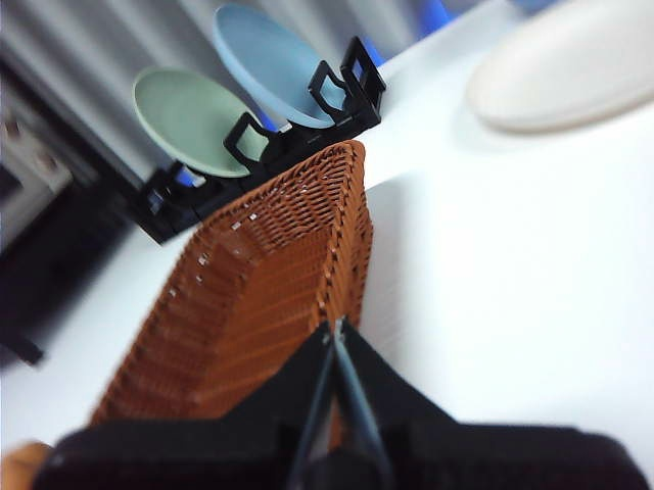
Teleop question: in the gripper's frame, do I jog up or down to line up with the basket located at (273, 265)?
down
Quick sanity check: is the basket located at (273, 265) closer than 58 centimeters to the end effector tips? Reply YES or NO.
YES
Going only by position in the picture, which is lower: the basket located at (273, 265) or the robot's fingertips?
the robot's fingertips
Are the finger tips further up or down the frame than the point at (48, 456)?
up
